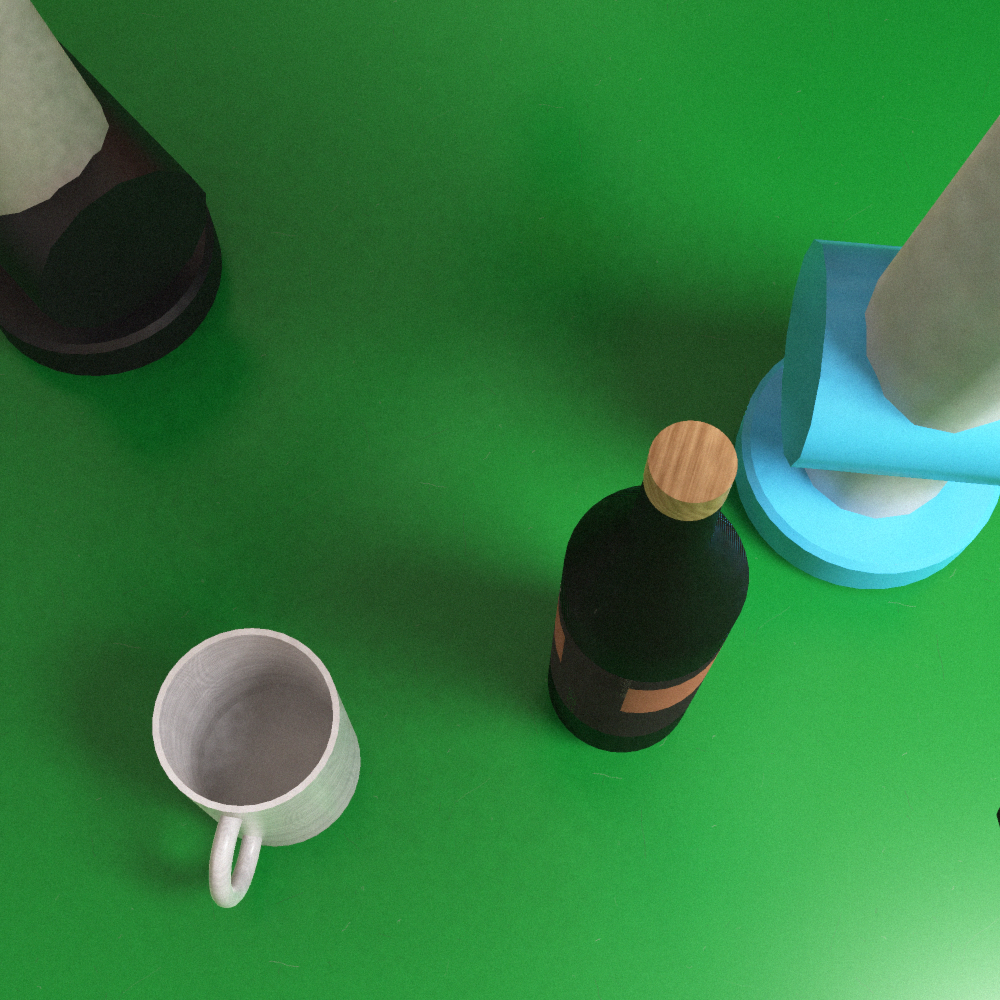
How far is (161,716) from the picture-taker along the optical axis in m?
0.64

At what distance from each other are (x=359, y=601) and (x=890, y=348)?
12.61 inches

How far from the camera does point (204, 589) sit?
0.78 m

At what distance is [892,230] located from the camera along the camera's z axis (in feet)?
2.82

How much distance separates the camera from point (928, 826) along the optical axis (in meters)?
0.73

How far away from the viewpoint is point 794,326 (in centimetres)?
71.0

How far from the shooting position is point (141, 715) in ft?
2.46

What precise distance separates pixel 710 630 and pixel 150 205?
36.9 centimetres

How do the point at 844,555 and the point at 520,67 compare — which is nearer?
the point at 844,555

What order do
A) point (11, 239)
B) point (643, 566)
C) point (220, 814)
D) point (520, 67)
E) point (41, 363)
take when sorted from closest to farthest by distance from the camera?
point (643, 566), point (220, 814), point (11, 239), point (41, 363), point (520, 67)

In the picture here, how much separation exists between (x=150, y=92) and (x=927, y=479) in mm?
530

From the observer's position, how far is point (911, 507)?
0.75 metres

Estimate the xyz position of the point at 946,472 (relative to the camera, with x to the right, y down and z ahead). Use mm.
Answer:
(207, -13, 662)

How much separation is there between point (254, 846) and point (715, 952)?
23.4 cm

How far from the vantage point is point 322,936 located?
71.0 centimetres

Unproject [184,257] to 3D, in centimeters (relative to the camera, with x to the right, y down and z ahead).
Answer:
(-17.4, -13.3, 78.5)

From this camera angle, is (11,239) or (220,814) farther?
(11,239)
